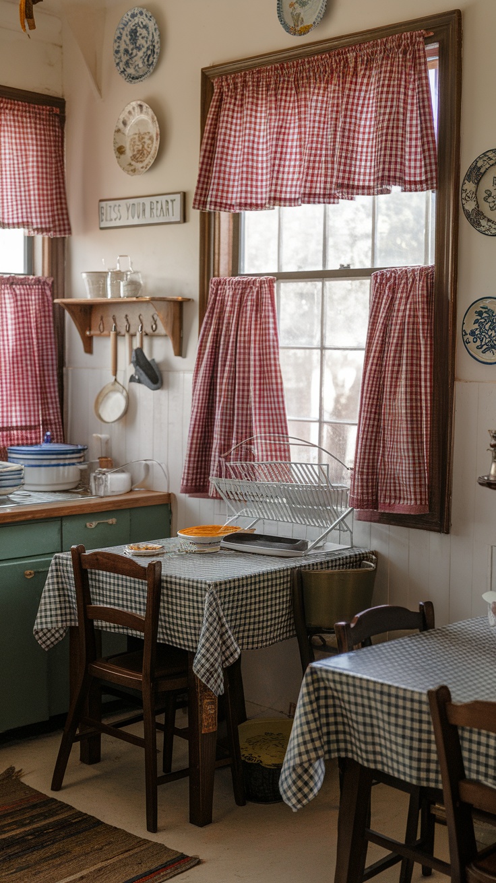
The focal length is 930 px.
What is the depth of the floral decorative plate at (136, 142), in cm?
419.5
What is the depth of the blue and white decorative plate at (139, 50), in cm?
414.8
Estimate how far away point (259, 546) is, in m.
3.424
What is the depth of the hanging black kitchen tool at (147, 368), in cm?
417.2
